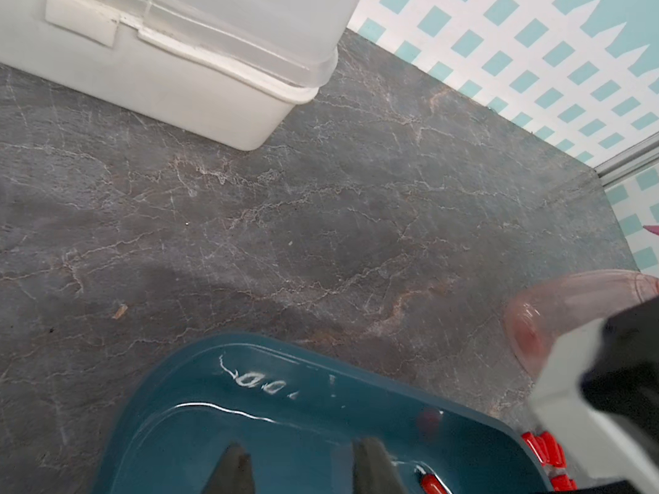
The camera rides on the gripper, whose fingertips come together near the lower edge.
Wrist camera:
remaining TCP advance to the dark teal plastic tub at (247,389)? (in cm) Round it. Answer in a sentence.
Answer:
To be level with the dark teal plastic tub at (247,389), the gripper must still advance 9 centimetres.
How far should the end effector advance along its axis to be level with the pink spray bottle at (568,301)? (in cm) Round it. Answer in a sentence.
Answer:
The approach-axis offset between the TCP and the pink spray bottle at (568,301) is 22 centimetres.
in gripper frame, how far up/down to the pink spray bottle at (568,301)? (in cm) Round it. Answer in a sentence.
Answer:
The TCP, moving up or down in the gripper's own frame to center on the pink spray bottle at (568,301), needs to go 12 centimetres down.
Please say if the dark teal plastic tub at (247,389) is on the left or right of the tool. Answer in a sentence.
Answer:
Compared with the jaws, the dark teal plastic tub at (247,389) is off to the left.
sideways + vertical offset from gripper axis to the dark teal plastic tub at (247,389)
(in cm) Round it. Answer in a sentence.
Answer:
To center the dark teal plastic tub at (247,389) on the tool axis, the gripper moves 2 centimetres left and 7 centimetres down.
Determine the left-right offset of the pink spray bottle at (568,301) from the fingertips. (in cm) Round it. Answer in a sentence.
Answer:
The side offset from the fingertips to the pink spray bottle at (568,301) works out to 23 centimetres right.
